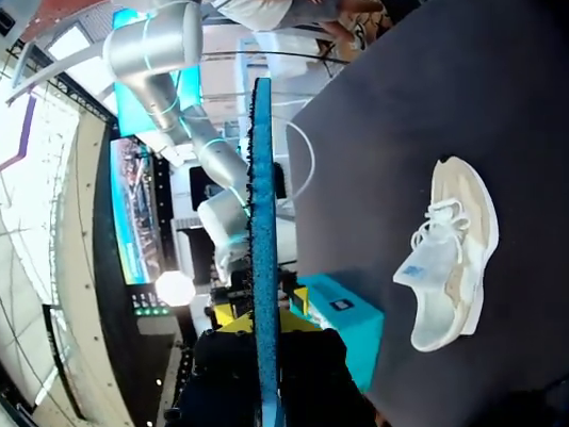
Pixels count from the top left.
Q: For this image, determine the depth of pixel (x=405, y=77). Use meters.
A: 0.339 meters
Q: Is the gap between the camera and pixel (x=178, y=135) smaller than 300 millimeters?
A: nope
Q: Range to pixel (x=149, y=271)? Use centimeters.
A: 554.6 centimeters
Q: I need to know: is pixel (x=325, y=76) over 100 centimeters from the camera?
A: yep
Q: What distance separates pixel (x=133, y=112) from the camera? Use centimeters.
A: 121.8 centimeters
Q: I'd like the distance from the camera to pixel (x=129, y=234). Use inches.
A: 207.7 inches
